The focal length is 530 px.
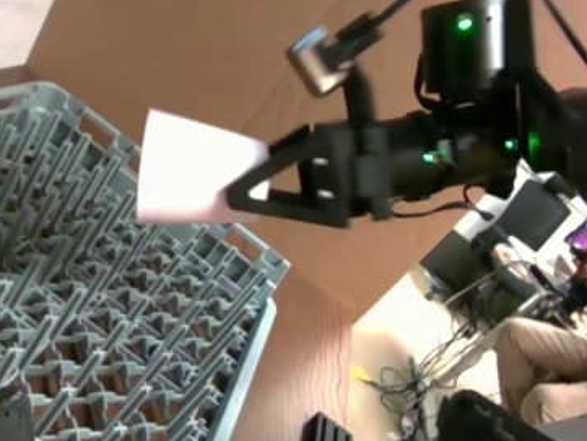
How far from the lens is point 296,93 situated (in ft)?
3.079

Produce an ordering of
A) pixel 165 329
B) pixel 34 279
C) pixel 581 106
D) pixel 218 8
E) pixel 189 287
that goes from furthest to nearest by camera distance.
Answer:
1. pixel 218 8
2. pixel 189 287
3. pixel 165 329
4. pixel 34 279
5. pixel 581 106

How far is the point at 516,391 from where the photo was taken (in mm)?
2152

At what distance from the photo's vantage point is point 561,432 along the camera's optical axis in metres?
0.459

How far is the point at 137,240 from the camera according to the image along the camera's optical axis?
2.301 feet

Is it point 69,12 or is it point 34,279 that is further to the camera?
point 69,12

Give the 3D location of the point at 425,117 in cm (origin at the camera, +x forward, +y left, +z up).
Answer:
(37.9, -9.0, 7.1)

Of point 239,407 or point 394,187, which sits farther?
point 239,407

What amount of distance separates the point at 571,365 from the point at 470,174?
6.621 feet

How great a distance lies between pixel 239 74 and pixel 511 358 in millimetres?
1770

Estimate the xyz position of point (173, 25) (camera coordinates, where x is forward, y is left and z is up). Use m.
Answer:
(0.915, 0.213, 0.343)

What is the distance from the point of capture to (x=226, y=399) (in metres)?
0.612

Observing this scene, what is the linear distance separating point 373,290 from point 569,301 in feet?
6.136

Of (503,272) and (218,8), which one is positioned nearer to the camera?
(218,8)

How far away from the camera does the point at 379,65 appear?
902 millimetres

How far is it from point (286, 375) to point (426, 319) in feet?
10.261

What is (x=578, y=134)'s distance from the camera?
348mm

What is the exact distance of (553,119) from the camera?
1.154 feet

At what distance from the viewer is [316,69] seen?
0.354 m

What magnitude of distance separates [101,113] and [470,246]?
10.844ft

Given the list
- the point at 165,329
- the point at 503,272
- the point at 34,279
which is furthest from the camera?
the point at 503,272

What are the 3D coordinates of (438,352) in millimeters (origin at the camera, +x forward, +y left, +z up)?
(3381, -891, -823)

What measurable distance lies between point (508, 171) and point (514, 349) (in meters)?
2.008
